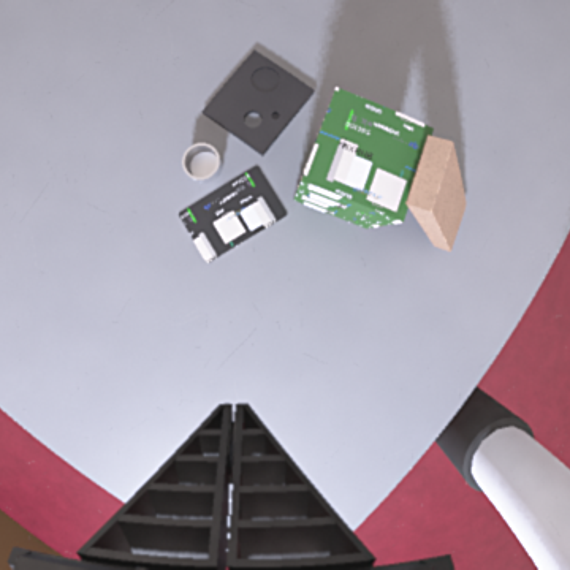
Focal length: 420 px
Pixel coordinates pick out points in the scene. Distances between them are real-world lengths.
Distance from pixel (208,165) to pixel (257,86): 3.4in
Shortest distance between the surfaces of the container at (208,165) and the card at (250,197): 0.3in
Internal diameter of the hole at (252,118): 0.7in
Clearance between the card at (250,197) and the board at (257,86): 0.4in
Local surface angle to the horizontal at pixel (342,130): 0°
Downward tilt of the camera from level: 84°
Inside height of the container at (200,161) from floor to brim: 0.9in
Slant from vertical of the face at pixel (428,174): 59°
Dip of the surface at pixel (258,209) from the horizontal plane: 0°
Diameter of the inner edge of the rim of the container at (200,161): 1.1in
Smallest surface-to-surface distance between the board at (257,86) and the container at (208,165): 0.9in
